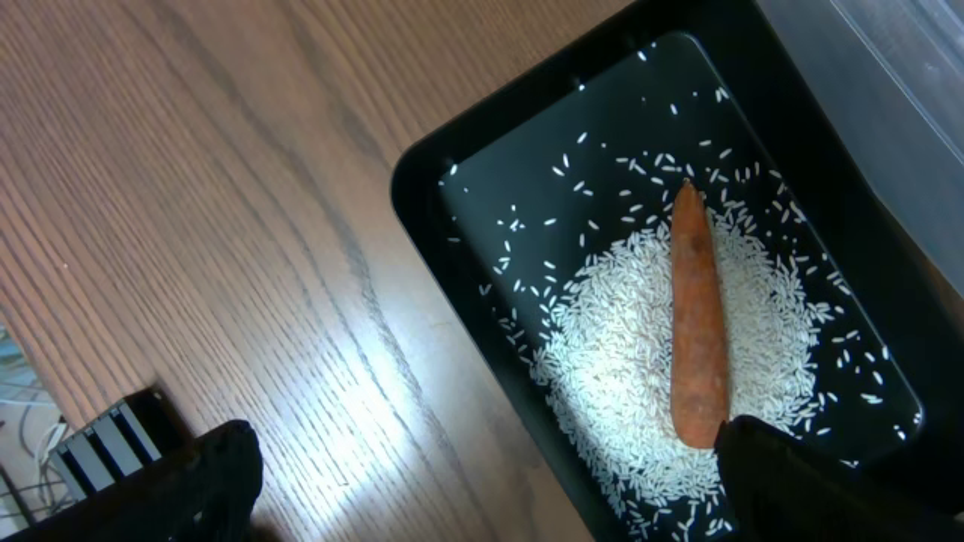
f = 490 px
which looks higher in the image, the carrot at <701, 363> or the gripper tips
In the image, the carrot at <701, 363> appears higher than the gripper tips.
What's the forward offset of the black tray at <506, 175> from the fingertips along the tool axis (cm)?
Only counting the approach direction, the black tray at <506, 175> is forward of the fingertip plane by 18.6 centimetres.
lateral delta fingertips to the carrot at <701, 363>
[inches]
Lining my fingers up with the carrot at <701, 363> takes a sideways move of 4.1 inches right.
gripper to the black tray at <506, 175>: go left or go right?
To reach the black tray at <506, 175>, the hand has to go right.
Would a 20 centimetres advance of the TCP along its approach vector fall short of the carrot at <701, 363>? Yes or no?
no
